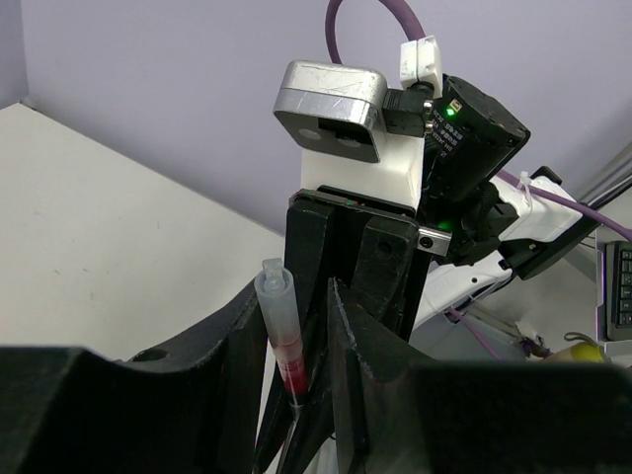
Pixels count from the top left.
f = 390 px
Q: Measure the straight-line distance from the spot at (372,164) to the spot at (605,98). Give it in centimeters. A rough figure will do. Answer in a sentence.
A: Between the spot at (372,164) and the spot at (605,98), the distance is 57 centimeters.
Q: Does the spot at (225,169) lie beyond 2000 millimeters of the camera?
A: no
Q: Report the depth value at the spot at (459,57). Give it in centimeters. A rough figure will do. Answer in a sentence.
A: In this image, the depth of the spot at (459,57) is roughly 56 centimeters.
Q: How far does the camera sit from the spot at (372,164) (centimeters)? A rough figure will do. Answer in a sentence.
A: Along the camera's viewing axis, the spot at (372,164) is 18 centimeters out.
